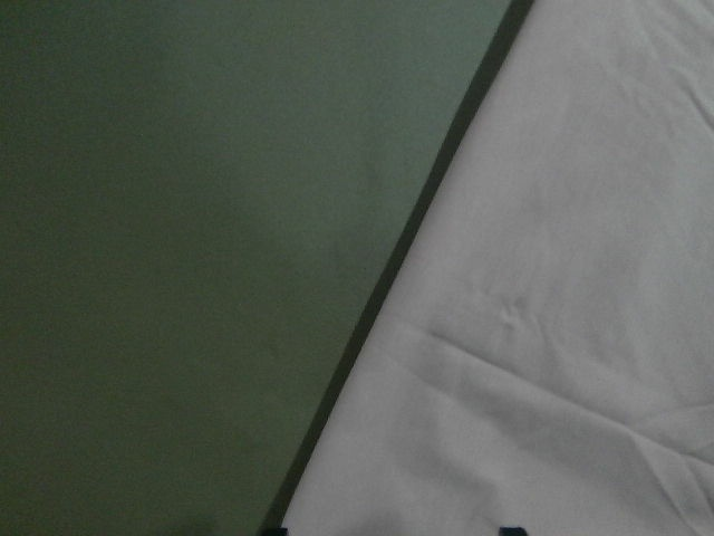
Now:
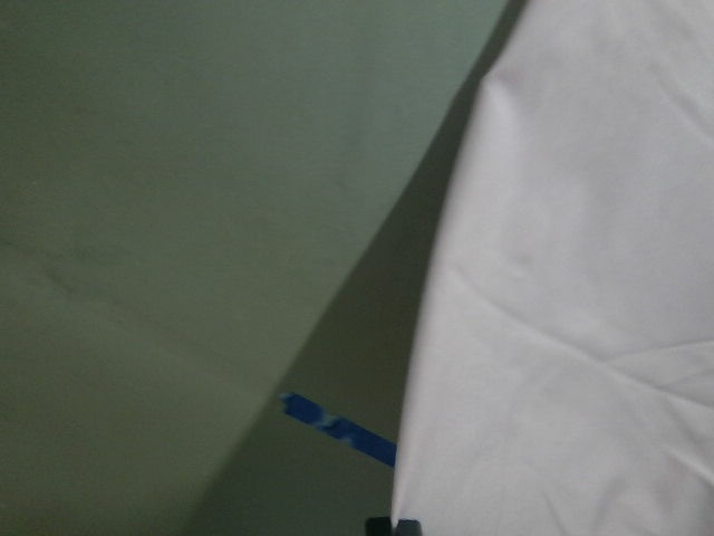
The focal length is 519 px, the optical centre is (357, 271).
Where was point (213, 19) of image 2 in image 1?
[181, 49]
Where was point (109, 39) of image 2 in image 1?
[30, 82]
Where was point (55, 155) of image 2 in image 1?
out of view
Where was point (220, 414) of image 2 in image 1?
out of view
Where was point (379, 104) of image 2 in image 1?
[415, 158]
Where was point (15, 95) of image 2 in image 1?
out of view
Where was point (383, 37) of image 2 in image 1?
[417, 67]
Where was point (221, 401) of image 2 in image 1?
out of view
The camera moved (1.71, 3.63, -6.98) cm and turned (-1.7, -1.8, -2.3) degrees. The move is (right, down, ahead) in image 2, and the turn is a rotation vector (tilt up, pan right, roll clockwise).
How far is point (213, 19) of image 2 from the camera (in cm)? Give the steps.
Same point in image 1: (181, 49)
Lens distortion: small
Corrected for the turn = (181, 49) rotated by (1.7, 1.8, 2.3) degrees = (206, 26)
Parallax in x = 206 - 213 = -7 px, too small to triangulate
Depth by eye ≈ 23.5 cm
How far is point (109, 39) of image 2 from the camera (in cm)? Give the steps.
Same point in image 1: (30, 82)
Lens distortion: small
Corrected for the turn = (30, 82) rotated by (1.7, 1.8, 2.3) degrees = (57, 56)
Parallax in x = 57 - 109 = -52 px
Pixels from centre = 57 - 357 = -300 px
Depth = (focal length × move right - pixels from centre × move ahead) / parallax = (519 × 1.71 - (-300) × (-6.98)) / (-52) = (887.49 - 2094) / (-52) = -1206.51 / (-52) = 23.2 cm
